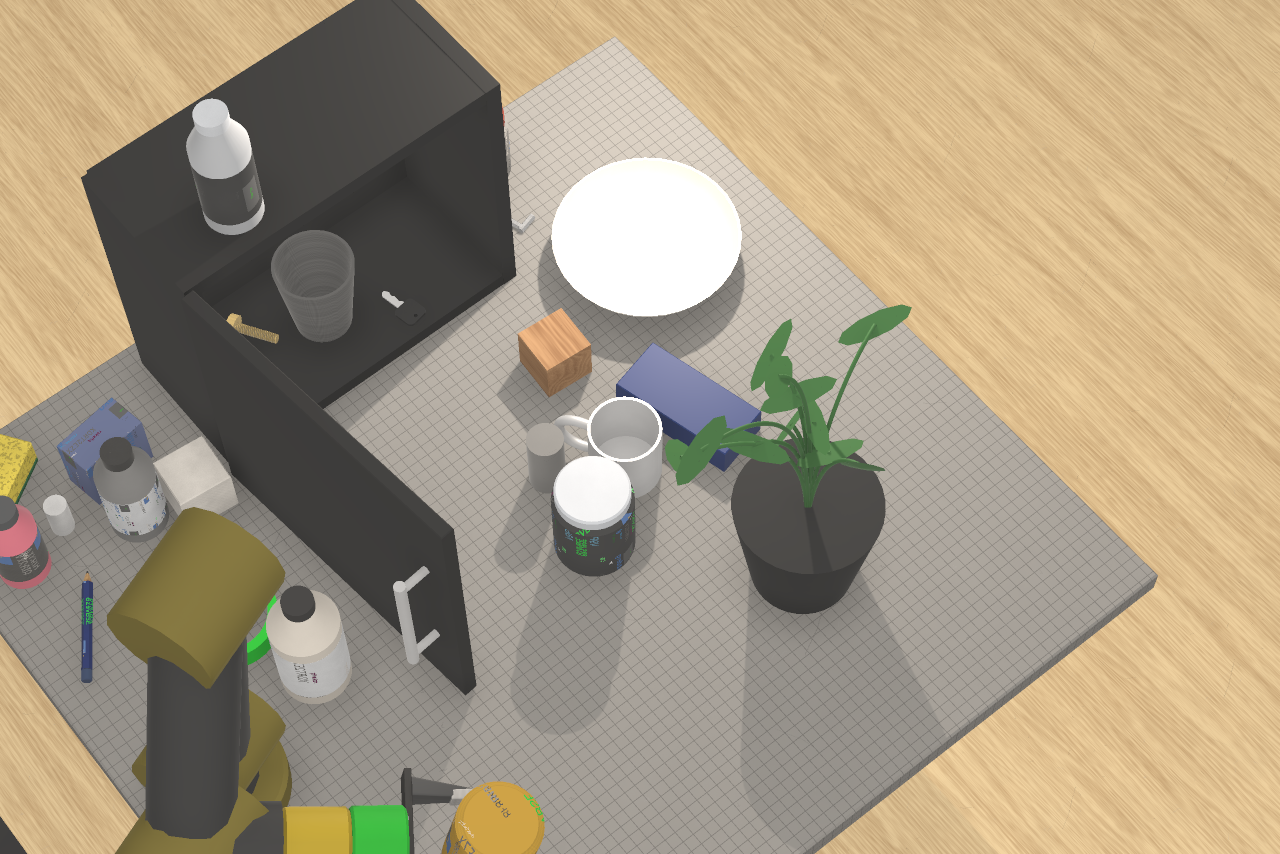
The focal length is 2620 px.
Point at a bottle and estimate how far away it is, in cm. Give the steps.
Location: (309, 645)
Endpoints: (273, 654), (344, 634)
Size in pixels = √((344 - 273)² + (654 - 634)²) = 74 px
Physical size ≈ 6.6 cm
Distance = focal length × physical size / size in pixels = 2620 × 6.6 / 74 = 233.7 cm
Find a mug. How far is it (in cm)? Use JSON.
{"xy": [622, 438], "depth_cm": 256.0}
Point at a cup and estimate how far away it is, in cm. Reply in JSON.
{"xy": [316, 283], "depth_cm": 261.0}
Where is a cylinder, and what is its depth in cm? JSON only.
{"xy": [544, 455], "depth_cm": 247.1}
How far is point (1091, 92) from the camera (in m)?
3.852
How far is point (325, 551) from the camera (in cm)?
246.7
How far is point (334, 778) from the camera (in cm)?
239.0
